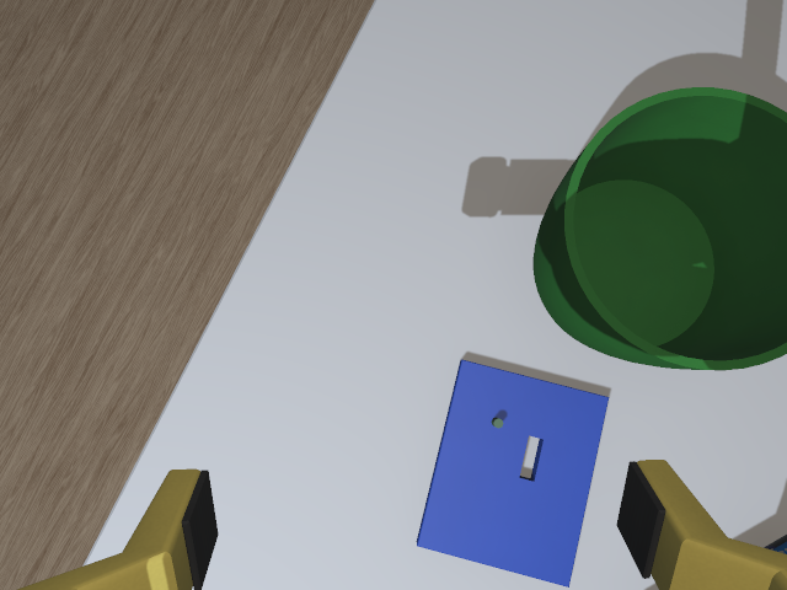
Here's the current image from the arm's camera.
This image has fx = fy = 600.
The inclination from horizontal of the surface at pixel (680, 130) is 87 degrees.
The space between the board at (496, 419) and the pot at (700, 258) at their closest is 1.0 inches.
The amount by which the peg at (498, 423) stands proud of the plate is 0.4 inches.
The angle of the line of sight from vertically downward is 7 degrees.
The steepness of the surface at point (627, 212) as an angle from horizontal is 0 degrees.
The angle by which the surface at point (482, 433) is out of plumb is 90 degrees.
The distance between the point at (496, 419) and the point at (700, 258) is 6.4 inches.
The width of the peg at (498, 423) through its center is 0.2 inches.
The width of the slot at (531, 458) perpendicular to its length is 0.4 inches.
